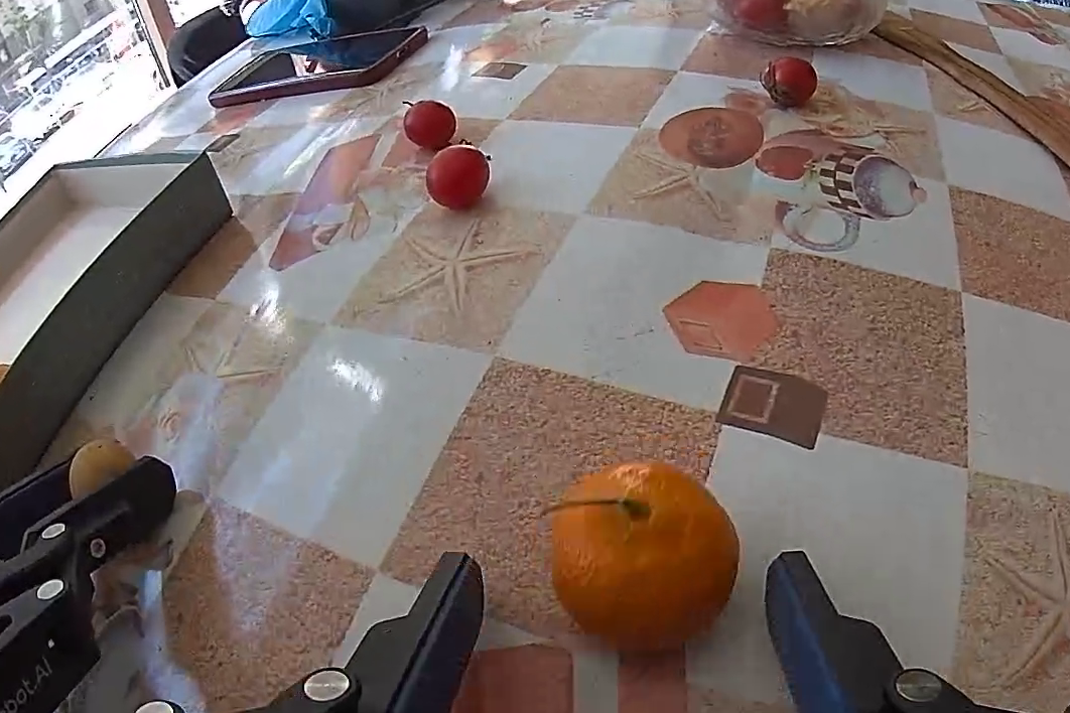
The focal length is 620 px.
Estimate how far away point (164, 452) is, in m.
0.155
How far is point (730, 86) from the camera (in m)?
0.261
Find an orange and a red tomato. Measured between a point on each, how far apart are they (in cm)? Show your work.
Orange: pixel (642, 545), depth: about 10.4 cm
Red tomato: pixel (456, 177), depth: about 20.1 cm
Gap across the image: about 12.0 cm
Depth gap = 20.1 - 10.4 = 9.7 cm
Total distance = sqrt(gap across the image^2 + depth gap^2) = sqrt(12.0^2 + 9.7^2) = 15.4 cm
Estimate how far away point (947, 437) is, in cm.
14.2
